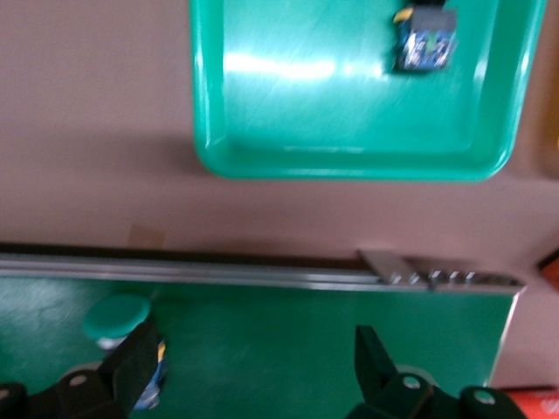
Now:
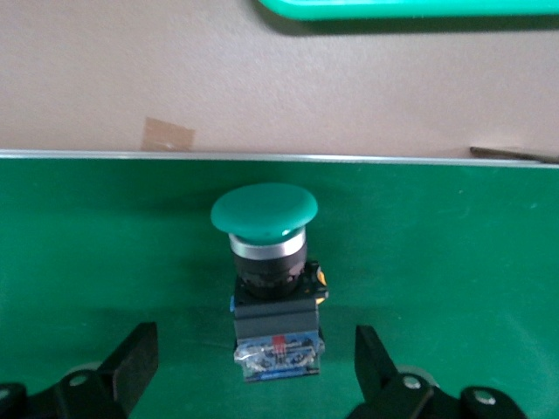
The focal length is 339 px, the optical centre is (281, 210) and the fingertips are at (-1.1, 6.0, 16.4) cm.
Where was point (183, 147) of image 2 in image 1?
[157, 244]
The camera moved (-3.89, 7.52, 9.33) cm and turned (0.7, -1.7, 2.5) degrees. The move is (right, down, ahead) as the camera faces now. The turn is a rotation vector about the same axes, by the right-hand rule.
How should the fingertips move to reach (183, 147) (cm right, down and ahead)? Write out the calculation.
Match in image 1: (157, 244)
Lens distortion: small
With the camera's turn undone = (157, 244) rotated by (-0.7, 1.7, -2.5) degrees = (170, 253)
Shift in y = 253 - 147 = 106 px
Pixels from centre = 253 - 210 = 43 px
Depth = (focal length · move down - pixels from centre · move ahead) / shift = (339 · 7.52 - 43 · 9.33) / 106 = (2549.28 - 401.19) / 106 = 2148.09 / 106 = 20.3 cm
Right of the camera = (x - centre x) · depth / focal length = (183 - 281) · 20.3 / 339 = -5.9 cm
Down from the camera = (y - centre y) · depth / focal length = (147 - 210) · 20.3 / 339 = -3.8 cm
From the fingertips = (right, down, depth) - fingertips = (-5.9, -3.8, 20.3) - (-1.1, 6.0, 16.4) = (-4.8, -9.8, 3.9) cm
Between the fingers? no
